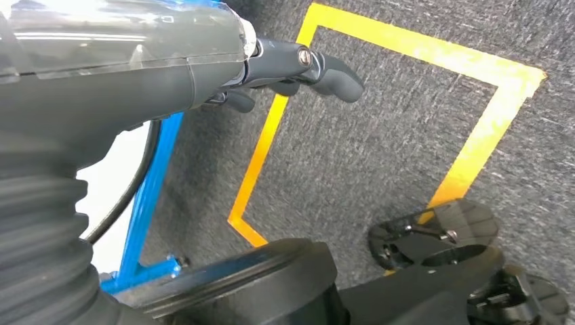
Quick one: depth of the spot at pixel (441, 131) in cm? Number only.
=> 59.3
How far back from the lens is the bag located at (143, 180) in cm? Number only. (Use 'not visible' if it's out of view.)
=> not visible
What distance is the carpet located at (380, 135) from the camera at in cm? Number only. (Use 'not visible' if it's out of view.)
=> 66.6
